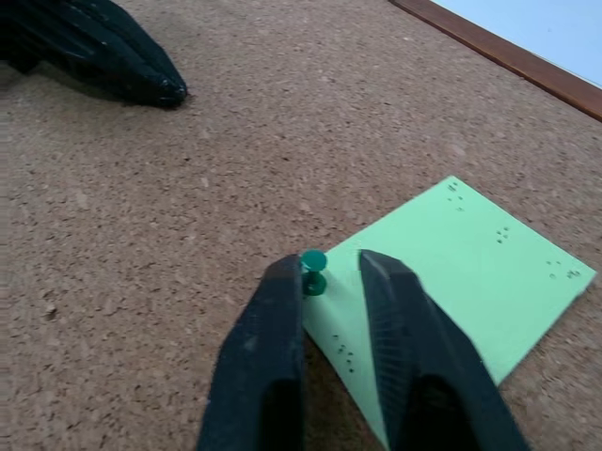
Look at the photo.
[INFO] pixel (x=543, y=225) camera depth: 5 inches
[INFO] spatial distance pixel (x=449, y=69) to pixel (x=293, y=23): 3 inches
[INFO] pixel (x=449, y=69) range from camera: 7 inches
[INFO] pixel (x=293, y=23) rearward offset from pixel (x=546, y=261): 4 inches
